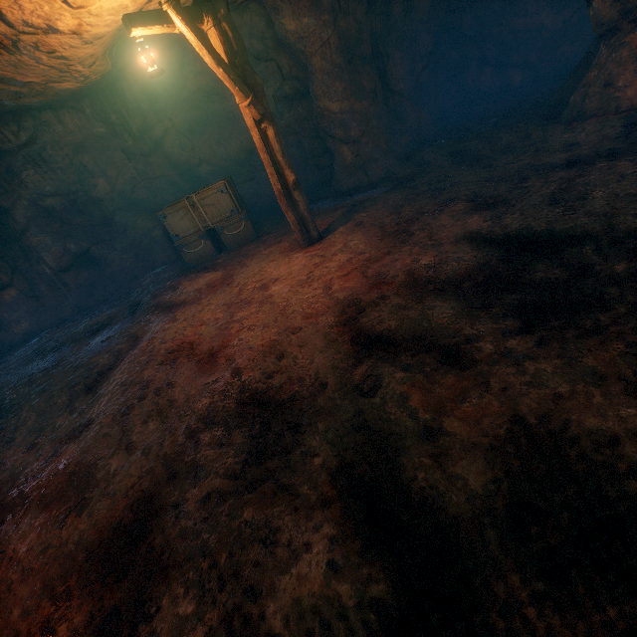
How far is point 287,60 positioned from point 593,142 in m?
8.08

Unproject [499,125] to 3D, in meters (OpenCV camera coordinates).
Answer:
(5.19, -5.53, 9.15)

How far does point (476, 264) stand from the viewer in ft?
13.5

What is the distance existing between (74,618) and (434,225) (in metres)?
6.13

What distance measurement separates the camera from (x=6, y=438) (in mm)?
4875

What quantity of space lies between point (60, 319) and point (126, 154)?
5.92 meters

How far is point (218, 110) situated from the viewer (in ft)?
35.6

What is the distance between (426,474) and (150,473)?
2.61m

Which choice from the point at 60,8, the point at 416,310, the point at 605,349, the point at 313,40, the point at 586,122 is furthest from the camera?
the point at 313,40

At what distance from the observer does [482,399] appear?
2.39 meters

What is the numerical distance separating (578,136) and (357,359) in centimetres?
653

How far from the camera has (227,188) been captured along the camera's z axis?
889cm

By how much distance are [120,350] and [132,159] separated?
836 centimetres

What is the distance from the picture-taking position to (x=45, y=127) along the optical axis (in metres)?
8.91

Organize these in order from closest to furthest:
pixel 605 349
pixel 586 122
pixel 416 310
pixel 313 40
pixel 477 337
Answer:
1. pixel 605 349
2. pixel 477 337
3. pixel 416 310
4. pixel 586 122
5. pixel 313 40

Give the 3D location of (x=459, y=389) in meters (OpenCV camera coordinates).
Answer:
(1.13, 0.57, 2.55)

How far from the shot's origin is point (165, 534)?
256cm

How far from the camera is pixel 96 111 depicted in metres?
9.38

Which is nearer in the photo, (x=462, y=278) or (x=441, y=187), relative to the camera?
(x=462, y=278)

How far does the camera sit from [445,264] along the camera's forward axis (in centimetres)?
434

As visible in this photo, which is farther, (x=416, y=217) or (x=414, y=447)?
(x=416, y=217)

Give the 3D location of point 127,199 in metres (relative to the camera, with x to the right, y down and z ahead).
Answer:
(-7.07, -4.41, 11.82)

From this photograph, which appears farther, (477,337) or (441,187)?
(441,187)
